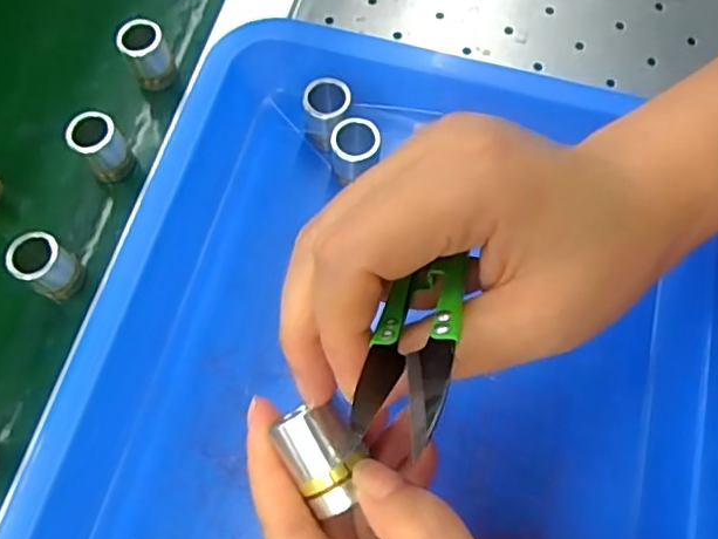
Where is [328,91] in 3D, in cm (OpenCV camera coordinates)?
(-1.5, -8.5, 31.1)

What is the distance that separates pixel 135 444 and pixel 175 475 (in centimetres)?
2.1

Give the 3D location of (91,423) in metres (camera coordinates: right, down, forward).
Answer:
(-0.110, 0.063, 0.268)

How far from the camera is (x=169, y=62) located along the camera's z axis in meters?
0.349

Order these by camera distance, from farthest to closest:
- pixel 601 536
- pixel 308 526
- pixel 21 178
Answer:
1. pixel 21 178
2. pixel 601 536
3. pixel 308 526

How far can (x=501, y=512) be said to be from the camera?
259 millimetres

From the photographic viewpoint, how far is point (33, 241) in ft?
0.955

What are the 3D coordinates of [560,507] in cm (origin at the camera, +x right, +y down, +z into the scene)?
(8.0, 9.4, 26.0)

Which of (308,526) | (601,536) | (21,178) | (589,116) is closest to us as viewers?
(308,526)

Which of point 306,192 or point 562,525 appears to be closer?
point 562,525

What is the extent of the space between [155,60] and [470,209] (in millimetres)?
253

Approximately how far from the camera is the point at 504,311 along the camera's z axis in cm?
16.7

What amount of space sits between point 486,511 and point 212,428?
0.119m

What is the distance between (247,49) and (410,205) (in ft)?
0.663

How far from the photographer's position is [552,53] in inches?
14.01

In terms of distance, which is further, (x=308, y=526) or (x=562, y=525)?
(x=562, y=525)

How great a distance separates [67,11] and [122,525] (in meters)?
0.285

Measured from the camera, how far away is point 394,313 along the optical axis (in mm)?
169

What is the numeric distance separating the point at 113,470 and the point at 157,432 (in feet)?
0.074

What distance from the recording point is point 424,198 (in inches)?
5.94

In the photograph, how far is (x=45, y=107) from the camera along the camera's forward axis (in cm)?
35.4

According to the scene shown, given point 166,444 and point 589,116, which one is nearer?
point 166,444

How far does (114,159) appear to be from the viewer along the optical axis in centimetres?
32.5
